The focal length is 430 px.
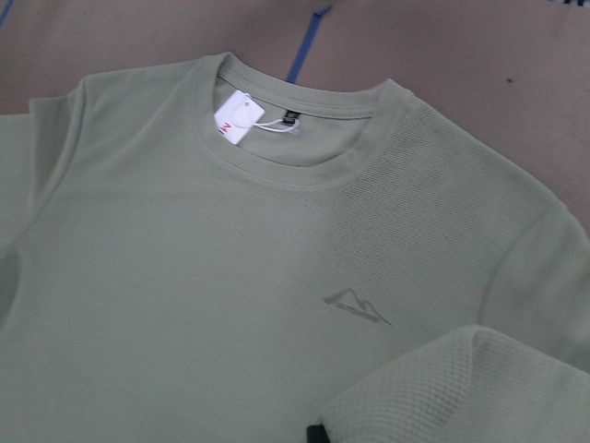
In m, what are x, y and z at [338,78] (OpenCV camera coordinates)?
(0.040, -0.132, 0.399)

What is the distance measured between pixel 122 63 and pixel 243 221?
0.234m

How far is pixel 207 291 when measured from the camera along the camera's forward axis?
387 mm

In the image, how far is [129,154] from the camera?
1.433 feet

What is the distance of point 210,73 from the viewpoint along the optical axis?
0.431 metres

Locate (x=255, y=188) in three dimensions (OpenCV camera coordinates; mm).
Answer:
(-37, -29, 396)

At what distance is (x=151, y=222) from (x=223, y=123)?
12.0 centimetres

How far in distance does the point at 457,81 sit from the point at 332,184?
0.140m

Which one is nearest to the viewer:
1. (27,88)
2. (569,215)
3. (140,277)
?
(569,215)

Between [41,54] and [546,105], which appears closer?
[546,105]

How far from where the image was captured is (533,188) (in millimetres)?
340

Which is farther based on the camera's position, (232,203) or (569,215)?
(232,203)

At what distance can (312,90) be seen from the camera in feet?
1.320

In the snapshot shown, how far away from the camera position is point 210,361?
37.2cm

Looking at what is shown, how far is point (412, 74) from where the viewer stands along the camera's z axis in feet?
1.255

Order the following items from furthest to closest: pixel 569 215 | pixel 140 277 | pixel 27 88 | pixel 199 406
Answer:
pixel 27 88 > pixel 140 277 > pixel 199 406 > pixel 569 215

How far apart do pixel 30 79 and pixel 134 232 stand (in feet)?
0.795

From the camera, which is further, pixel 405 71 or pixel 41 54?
pixel 41 54

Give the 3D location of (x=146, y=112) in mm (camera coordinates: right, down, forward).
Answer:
(-156, -112, 442)

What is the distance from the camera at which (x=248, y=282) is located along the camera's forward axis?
0.379m

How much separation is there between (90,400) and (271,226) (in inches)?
9.13

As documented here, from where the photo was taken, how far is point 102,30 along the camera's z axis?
18.88 inches

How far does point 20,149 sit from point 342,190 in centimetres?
36.8
